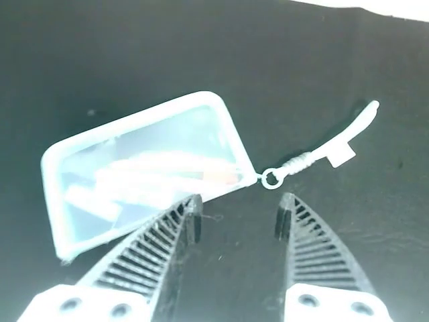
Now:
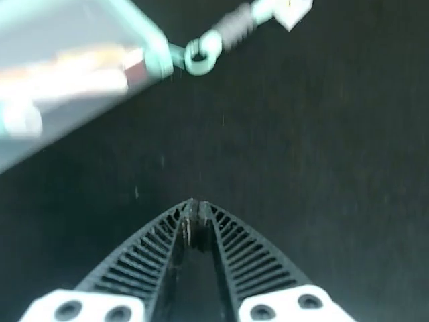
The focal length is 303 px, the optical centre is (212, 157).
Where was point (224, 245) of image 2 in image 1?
on the gripper
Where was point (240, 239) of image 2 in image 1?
on the gripper
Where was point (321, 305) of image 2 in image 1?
on the gripper
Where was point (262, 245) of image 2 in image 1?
on the gripper
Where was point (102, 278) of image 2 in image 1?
on the gripper
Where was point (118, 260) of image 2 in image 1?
on the gripper
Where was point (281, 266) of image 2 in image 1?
on the gripper
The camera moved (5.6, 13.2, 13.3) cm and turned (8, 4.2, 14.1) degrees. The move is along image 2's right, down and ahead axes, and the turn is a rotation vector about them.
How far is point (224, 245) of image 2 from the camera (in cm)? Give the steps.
Same point in image 1: it moves with the camera, so can't triangulate
Depth by eye ≈ 10.5 cm
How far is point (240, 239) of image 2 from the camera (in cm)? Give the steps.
Same point in image 1: it moves with the camera, so can't triangulate
Depth by eye ≈ 10.7 cm
